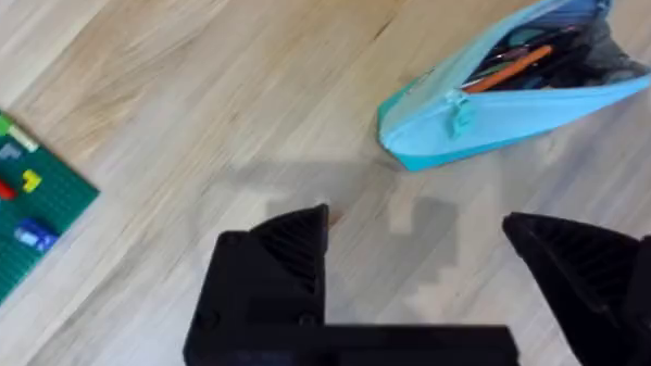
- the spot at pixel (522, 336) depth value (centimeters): 39
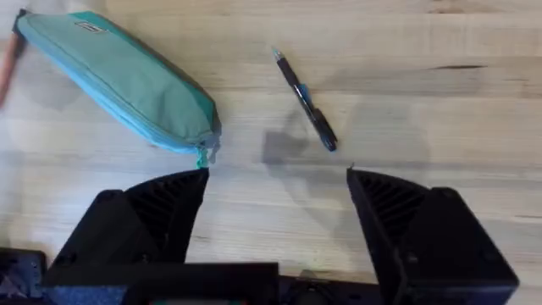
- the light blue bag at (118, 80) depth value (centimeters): 32
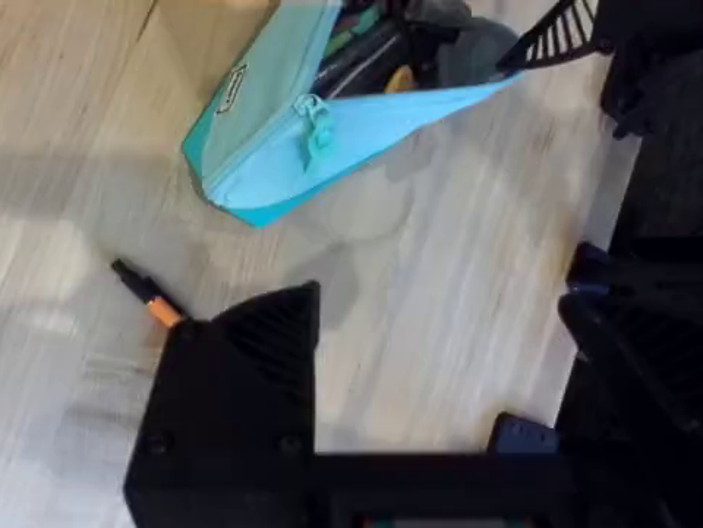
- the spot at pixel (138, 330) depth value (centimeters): 33
